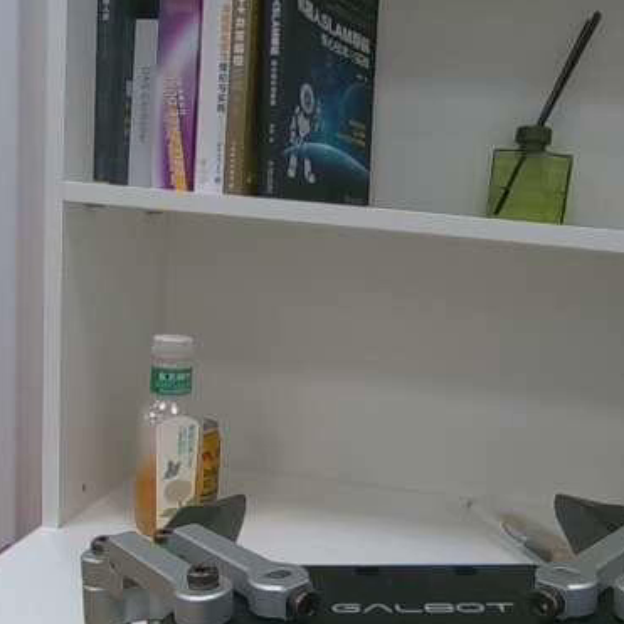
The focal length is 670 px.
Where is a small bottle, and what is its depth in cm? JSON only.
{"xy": [539, 182], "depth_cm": 72.9}
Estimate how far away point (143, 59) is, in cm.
63.7
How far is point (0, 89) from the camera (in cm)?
81.9
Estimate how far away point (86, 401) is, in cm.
67.0
